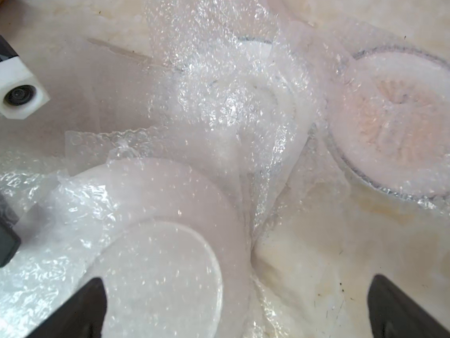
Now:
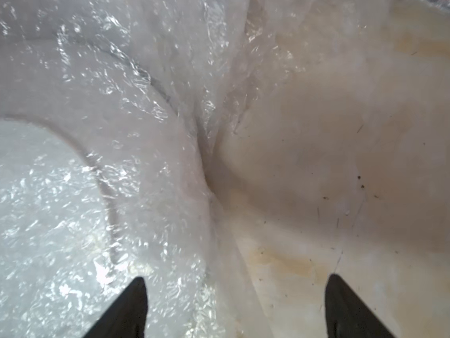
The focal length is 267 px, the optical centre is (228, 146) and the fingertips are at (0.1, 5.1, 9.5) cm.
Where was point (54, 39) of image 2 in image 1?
[188, 166]
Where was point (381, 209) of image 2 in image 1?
[355, 308]
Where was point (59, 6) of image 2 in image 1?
[196, 154]
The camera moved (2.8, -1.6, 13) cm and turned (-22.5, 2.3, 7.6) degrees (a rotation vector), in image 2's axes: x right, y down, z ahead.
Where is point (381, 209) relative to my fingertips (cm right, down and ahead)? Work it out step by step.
In image 1: (355, 308)
Lens distortion: small
Without the rotation = (355, 308) rotated by (22.5, -2.3, -7.6) degrees = (338, 172)
Disparity in x = 338 - 381 = -43 px
Pixels from centre = 338 - 228 = 110 px
Depth = (focal length * move right - pixels from centre * move ahead) / disparity = (267 * 2.8 - 110 * 13) / (-43) = (747.6 - 1430) / (-43) = -682.4 / (-43) = 15.9 cm
Right of the camera: about 9.1 cm
Down from the camera: about 3.5 cm
Offset = (right, down, depth) - fingertips = (9.1, 3.5, 15.9) - (0.1, 5.1, 9.5) = (9.0, -1.6, 6.4) cm
Between the fingers? no
